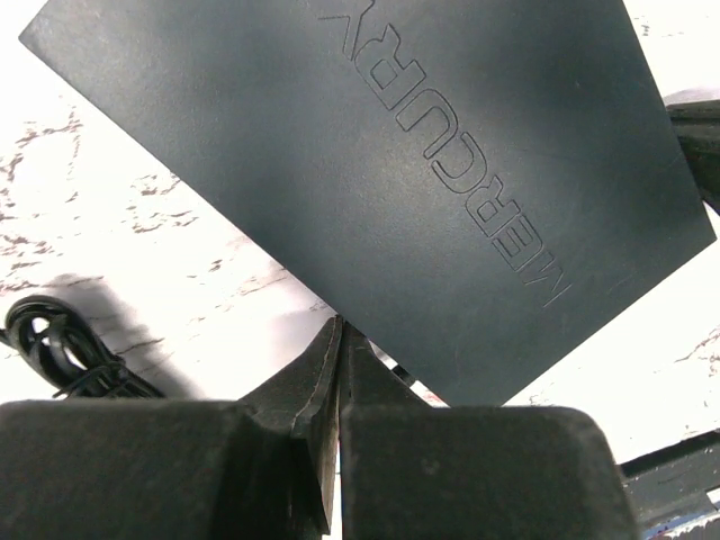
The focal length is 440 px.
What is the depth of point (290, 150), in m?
0.097
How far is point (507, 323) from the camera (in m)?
0.133
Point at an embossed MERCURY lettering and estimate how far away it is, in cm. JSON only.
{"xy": [498, 216], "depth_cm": 11.6}
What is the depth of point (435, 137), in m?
0.103
